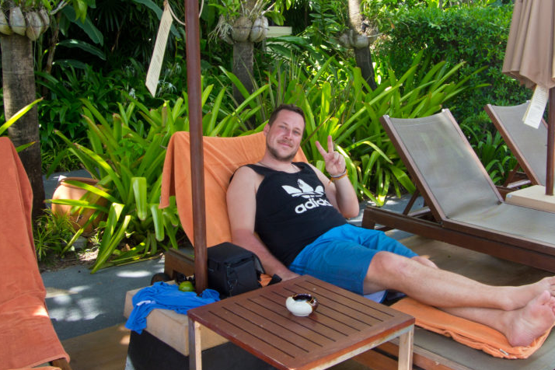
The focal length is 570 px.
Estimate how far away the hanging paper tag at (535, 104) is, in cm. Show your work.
Edges: (544, 87), (529, 126)
Physical size ≈ 27.2 cm
Apparent size = √((544 − 529)² + (126 − 87)²) = 42 px
Distance = focal length × physical size ÷ apparent size = 570 × 27.2 ÷ 42 = 369.1 cm
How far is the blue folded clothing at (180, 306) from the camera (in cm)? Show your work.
Edges: (126, 328), (216, 291)
Physical size ≈ 35.9 cm
Apparent size = √((216 − 126)² + (328 − 291)²) = 97 px
Distance = focal length × physical size ÷ apparent size = 570 × 35.9 ÷ 97 = 211.0 cm
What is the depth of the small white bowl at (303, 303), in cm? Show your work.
Edges: (285, 304), (317, 304)
Physical size ≈ 10.3 cm
Apparent size = 317 − 285 = 32 px
Distance = focal length × physical size ÷ apparent size = 570 × 10.3 ÷ 32 = 183.5 cm
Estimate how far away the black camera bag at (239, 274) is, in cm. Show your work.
Edges: (207, 273), (264, 273)
Physical size ≈ 21.6 cm
Apparent size = 264 − 207 = 57 px
Distance = focal length × physical size ÷ apparent size = 570 × 21.6 ÷ 57 = 216.0 cm
